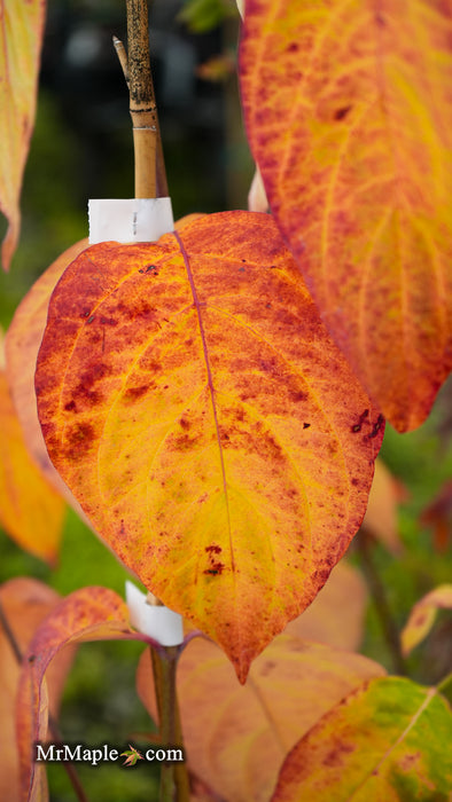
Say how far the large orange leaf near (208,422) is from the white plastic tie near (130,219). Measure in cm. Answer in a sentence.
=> Measured in 3D, the distance from the large orange leaf near (208,422) to the white plastic tie near (130,219) is 6.1 centimetres.
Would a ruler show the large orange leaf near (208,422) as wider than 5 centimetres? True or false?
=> true
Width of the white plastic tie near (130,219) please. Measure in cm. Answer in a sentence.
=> The white plastic tie near (130,219) measures 1.1 centimetres across.
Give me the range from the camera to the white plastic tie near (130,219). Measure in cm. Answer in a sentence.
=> Relative to the camera, the white plastic tie near (130,219) sits at a depth of 27.2 centimetres.
